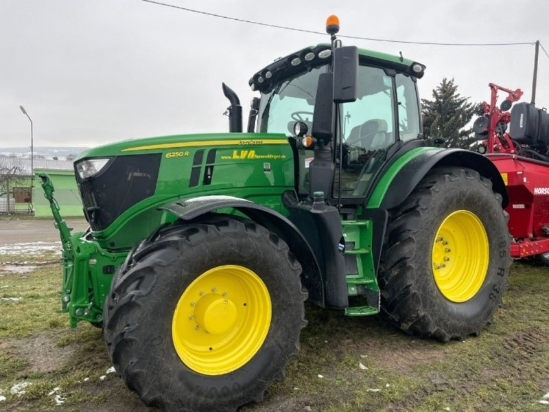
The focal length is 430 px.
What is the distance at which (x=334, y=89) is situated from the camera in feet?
9.74

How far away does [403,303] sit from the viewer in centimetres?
343

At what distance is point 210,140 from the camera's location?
3277 millimetres

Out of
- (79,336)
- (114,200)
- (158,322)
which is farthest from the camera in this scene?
(79,336)

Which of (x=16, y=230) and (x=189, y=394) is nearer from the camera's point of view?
(x=189, y=394)

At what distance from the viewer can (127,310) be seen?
2352 mm

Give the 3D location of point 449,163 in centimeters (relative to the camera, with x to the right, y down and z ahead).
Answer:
(166, -40, 409)

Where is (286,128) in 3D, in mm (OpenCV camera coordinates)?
(109, -699, 3914)

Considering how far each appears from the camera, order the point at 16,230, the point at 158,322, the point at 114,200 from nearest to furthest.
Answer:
the point at 158,322 → the point at 114,200 → the point at 16,230

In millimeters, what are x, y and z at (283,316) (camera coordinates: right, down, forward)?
(55, 716, 2793)

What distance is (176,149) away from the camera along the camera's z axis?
125 inches

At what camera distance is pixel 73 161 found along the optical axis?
3.35 m

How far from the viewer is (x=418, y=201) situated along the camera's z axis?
11.7ft

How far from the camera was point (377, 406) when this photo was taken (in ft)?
8.63

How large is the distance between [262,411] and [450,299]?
2.03 metres

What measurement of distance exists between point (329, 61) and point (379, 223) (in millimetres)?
1386

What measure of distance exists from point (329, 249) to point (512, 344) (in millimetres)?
1800

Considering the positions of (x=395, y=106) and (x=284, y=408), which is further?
(x=395, y=106)

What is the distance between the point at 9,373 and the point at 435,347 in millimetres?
3221

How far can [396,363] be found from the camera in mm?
3234

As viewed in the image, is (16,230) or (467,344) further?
(16,230)

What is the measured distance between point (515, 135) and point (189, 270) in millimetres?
5812

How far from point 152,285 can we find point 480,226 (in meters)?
3.09
